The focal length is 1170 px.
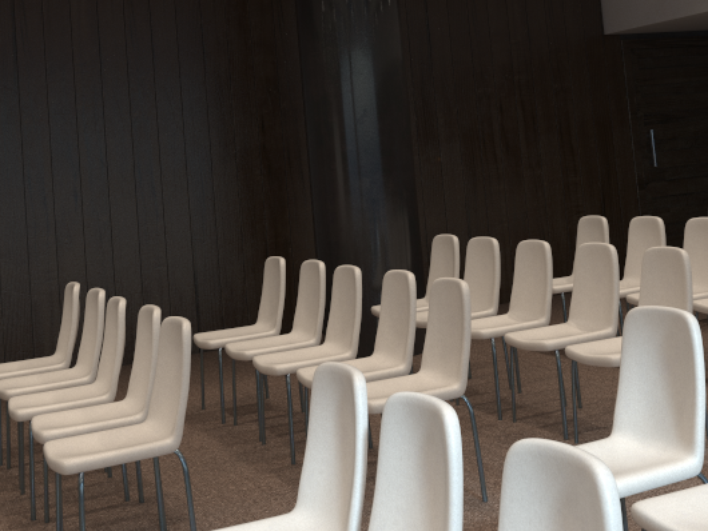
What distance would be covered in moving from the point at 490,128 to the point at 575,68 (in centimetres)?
113

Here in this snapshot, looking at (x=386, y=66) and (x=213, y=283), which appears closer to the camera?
(x=386, y=66)

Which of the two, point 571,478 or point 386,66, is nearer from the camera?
point 571,478

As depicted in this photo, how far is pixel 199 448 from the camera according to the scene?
6629 mm

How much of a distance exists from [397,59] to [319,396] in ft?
18.0

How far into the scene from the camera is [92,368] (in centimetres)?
633

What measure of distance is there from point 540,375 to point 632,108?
4.77 m

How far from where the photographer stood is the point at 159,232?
385 inches

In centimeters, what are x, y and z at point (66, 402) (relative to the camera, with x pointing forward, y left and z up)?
(571, 132, -61)

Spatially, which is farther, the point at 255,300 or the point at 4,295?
the point at 255,300

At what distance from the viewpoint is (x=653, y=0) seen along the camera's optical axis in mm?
10549

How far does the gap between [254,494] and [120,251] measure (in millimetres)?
4436

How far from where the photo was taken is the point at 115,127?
9.60 metres

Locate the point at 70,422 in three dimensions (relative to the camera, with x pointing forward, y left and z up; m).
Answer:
(5.35, 1.21, -0.65)

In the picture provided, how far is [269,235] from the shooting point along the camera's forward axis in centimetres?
1014

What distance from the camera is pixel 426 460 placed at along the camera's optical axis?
2.89m

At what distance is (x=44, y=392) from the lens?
602 centimetres

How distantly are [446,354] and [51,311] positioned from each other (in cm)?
498

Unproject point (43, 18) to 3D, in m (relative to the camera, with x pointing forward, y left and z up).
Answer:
(9.33, 2.49, 1.97)

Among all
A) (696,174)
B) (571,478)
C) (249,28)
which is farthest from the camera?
(696,174)

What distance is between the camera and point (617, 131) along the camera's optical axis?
11454 millimetres

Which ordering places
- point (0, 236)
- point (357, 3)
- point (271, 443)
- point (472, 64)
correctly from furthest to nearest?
point (472, 64) > point (0, 236) > point (357, 3) > point (271, 443)

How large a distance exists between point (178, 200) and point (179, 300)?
809mm
